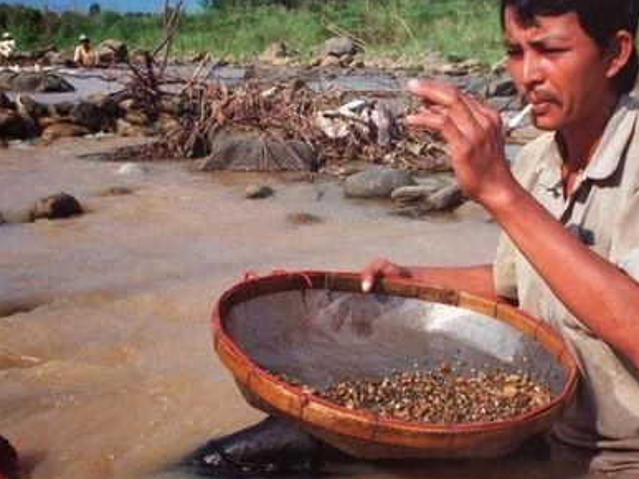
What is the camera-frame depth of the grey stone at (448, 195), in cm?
483.0
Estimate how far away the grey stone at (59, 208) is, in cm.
431.6
